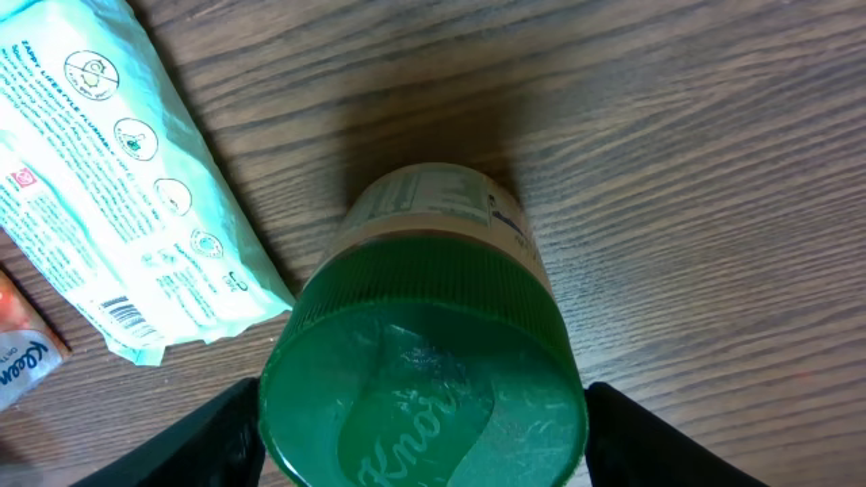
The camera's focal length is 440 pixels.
A person stands opposite the camera, facing it. Is 'reach left from the green-lidded jar at 422,391' the right advice for getting the teal packet at 122,217?
A. no
B. yes
Answer: A
Would a camera move just long enough to touch the green-lidded jar at 422,391 be too short to touch the teal packet at 122,217?
A. yes
B. no
Answer: A
For a person facing the camera, which one is on their right, the teal packet at 122,217 or the green-lidded jar at 422,391?
A. the teal packet
B. the green-lidded jar
Answer: A
If the picture were mirrored top-to-bottom, would the teal packet at 122,217 then sit nearer the top edge than the green-lidded jar at 422,391?
A. yes
B. no
Answer: B
